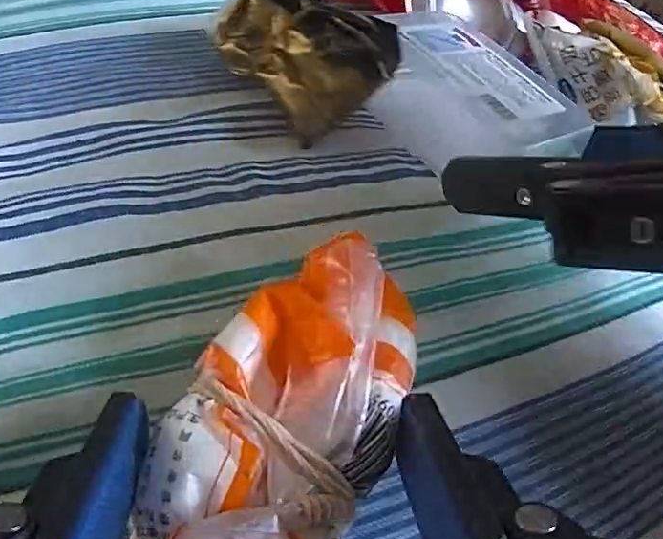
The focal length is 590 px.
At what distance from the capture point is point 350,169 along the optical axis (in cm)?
20.8

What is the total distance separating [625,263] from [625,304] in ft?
0.29

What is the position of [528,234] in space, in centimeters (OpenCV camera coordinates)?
(7.4, -1.2, 21.0)

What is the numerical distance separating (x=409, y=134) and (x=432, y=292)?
0.06m

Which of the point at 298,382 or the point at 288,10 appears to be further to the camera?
the point at 288,10

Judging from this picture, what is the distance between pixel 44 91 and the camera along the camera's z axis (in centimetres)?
20.0

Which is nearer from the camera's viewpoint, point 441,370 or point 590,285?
point 441,370

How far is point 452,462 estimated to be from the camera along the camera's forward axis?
0.10 metres

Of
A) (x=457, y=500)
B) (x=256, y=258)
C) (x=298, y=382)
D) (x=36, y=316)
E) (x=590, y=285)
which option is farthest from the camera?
(x=590, y=285)

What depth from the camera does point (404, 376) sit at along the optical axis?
0.12m

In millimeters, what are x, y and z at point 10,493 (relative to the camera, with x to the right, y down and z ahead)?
(-72, 53, 113)

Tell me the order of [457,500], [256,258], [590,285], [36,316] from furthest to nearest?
[590,285]
[256,258]
[36,316]
[457,500]

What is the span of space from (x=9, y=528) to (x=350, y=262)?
0.09m

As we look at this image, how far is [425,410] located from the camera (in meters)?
0.11

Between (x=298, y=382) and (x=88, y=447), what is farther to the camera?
(x=298, y=382)

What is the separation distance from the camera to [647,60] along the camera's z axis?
255 mm

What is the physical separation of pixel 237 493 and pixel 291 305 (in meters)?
0.04

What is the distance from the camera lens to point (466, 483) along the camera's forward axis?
0.293 feet

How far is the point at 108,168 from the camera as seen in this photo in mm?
182

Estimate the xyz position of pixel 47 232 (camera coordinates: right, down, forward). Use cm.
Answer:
(-8.5, -1.1, 16.0)

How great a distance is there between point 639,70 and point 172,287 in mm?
234

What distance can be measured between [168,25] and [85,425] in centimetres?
19.3

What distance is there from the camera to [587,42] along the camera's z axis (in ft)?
0.81
